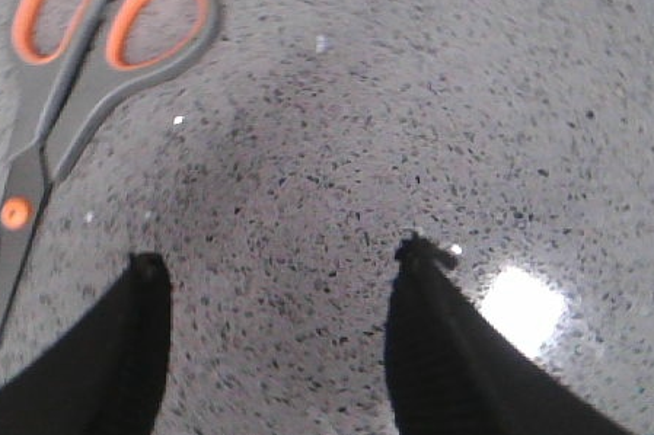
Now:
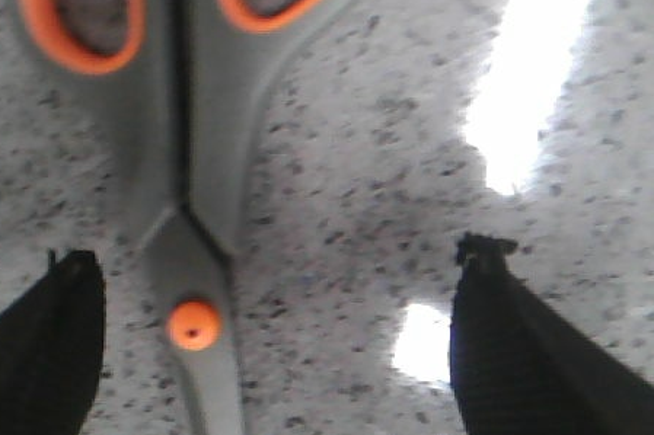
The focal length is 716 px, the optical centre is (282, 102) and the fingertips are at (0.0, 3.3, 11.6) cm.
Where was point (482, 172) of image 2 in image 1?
[203, 187]
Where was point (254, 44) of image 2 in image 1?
[114, 74]
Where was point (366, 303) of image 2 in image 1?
[113, 241]
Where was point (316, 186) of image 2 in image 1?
[115, 166]
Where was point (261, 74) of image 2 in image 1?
[110, 89]
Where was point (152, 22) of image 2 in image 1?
[71, 46]
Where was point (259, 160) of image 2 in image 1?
[93, 141]
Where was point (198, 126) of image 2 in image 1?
[68, 105]
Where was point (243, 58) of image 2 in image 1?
[106, 79]
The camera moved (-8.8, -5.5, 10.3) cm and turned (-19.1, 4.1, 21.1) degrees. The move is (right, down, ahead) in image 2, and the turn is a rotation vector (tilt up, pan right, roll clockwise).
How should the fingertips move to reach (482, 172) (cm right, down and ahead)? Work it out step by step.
Match in image 1: (203, 187)
Lens distortion: small
With the camera's turn undone = (203, 187) rotated by (19.1, -4.1, -21.1) degrees = (143, -16)
Parallax in x = 143 − 482 = -339 px
Pixels from centre = 143 − 282 = -139 px
Depth = (focal length × move right − pixels from centre × move ahead) / parallax = (716 × (-8.8) − (-139) × 10.3) / (-339) = (-6300.8 − (-1431.7)) / (-339) = -4869.1 / (-339) = 14.4 cm
Right of the camera = (x − centre x) × depth / focal length = (482 − 282) × 14.4 / 716 = 4.0 cm
Down from the camera = (y − centre y) × depth / focal length = (172 − 102) × 14.4 / 716 = 1.4 cm
From the fingertips = (right, down, depth) − fingertips = (4.0, 1.4, 14.4) − (0.0, 3.3, 11.6) = (4.0, -1.9, 2.8) cm
Would the fingertips close on that exact spot? no
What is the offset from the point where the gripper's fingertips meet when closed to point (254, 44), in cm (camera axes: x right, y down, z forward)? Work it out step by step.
Match in image 1: (114, 74)
Lens distortion: small
With the camera's turn undone = (114, 74) rotated by (19.1, -4.1, -21.1) degrees = (4, -95)
Parallax in x = 4 − 254 = -250 px
Pixels from centre = 4 − 282 = -278 px
Depth = (focal length × move right − pixels from centre × move ahead) / parallax = (716 × (-8.8) − (-278) × 10.3) / (-250) = (-6300.8 − (-2863.4)) / (-250) = -3437.4 / (-250) = 13.7 cm
Right of the camera = (x − centre x) × depth / focal length = (254 − 282) × 13.7 / 716 = -0.5 cm
Down from the camera = (y − centre y) × depth / focal length = (44 − 102) × 13.7 / 716 = -1.1 cm
From the fingertips = (right, down, depth) − fingertips = (-0.5, -1.1, 13.7) − (0.0, 3.3, 11.6) = (-0.5, -4.4, 2.1) cm
Would the fingertips close on that exact spot? no
